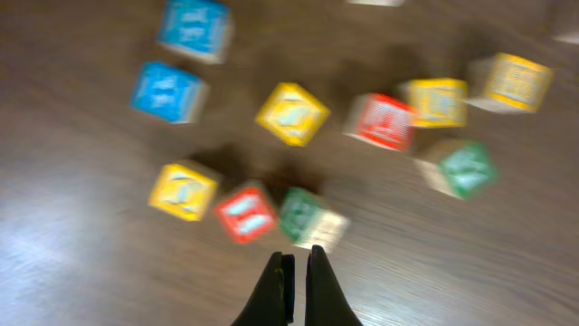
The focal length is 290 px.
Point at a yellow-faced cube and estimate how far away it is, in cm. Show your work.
Location: (292, 116)
Edge pixels: (277, 136), (308, 93)
Apparent size = √((308 - 277)² + (136 - 93)²) = 53 px
True size ≈ 3.3 cm
Distance from the camera = focal length · true size / apparent size = 290 · 3.3 / 53 = 18.1 cm
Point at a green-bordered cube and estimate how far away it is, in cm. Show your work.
Location: (455, 164)
Edge pixels: (430, 184), (485, 150)
Apparent size = √((485 - 430)² + (184 - 150)²) = 65 px
True size ≈ 4.4 cm
Distance from the camera = focal length · true size / apparent size = 290 · 4.4 / 65 = 19.6 cm
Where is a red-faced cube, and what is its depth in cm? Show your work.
Location: (246, 213)
Edge pixels: (234, 192), (260, 235)
Apparent size = √((260 - 234)² + (235 - 192)²) = 50 px
True size ≈ 3.3 cm
Distance from the camera = focal length · true size / apparent size = 290 · 3.3 / 50 = 19.1 cm
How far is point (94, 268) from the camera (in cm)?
22.4
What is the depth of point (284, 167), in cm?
22.2
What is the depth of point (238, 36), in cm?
20.8
